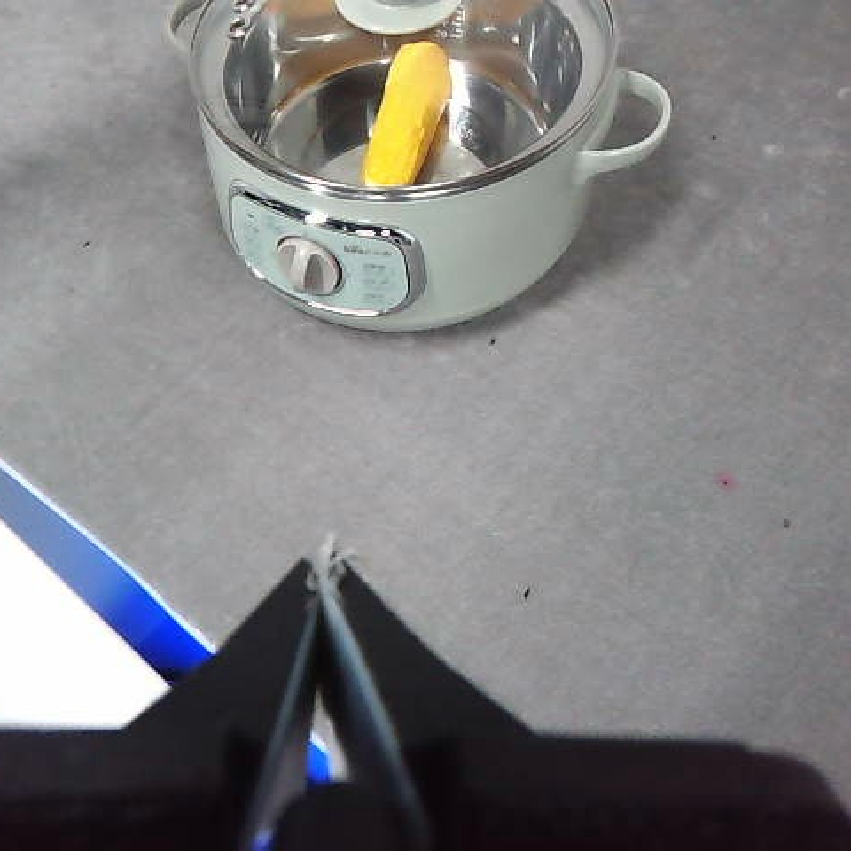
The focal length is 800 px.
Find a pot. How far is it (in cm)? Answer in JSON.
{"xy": [415, 194], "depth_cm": 38.8}
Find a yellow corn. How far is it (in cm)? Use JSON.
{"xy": [408, 116], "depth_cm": 49.2}
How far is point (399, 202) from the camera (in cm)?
38.9
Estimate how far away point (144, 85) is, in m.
0.64
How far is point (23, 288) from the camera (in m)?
0.55
